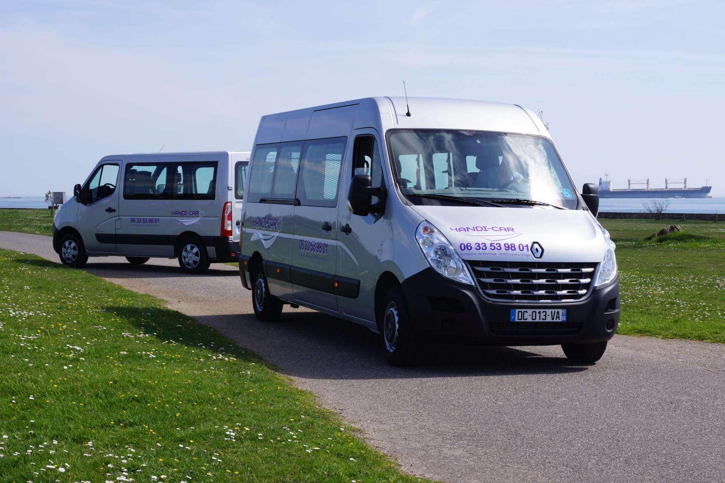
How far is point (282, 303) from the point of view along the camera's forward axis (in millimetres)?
12250

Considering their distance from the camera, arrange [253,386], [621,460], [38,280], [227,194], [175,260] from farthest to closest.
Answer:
[175,260] → [227,194] → [38,280] → [253,386] → [621,460]

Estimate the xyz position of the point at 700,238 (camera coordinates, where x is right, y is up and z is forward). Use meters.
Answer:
(13.40, 0.13, 35.84)

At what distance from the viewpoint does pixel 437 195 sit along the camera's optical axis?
29.2 ft

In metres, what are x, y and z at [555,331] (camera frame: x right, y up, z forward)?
(1.79, -0.83, 8.39)

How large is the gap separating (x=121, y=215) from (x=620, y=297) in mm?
10961

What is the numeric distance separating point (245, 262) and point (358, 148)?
383 centimetres

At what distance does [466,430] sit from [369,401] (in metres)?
1.18

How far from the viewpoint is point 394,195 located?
29.2 ft

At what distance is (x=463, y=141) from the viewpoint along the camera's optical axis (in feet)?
30.8

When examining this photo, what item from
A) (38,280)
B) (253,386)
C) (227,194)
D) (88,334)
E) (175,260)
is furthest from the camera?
(175,260)

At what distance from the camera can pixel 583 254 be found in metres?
8.44

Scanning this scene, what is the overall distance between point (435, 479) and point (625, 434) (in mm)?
1736

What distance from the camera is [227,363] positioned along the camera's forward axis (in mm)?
8453

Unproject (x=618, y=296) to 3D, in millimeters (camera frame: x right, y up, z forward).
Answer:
(2468, -526, 8703)

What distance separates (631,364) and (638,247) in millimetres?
25803

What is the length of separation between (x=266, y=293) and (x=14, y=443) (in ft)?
23.4

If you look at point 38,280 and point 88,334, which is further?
point 38,280

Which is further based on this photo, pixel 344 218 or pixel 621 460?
pixel 344 218

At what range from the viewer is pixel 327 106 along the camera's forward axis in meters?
10.9

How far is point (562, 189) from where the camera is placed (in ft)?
30.6

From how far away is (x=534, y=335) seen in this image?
329 inches

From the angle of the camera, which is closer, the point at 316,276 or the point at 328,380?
the point at 328,380
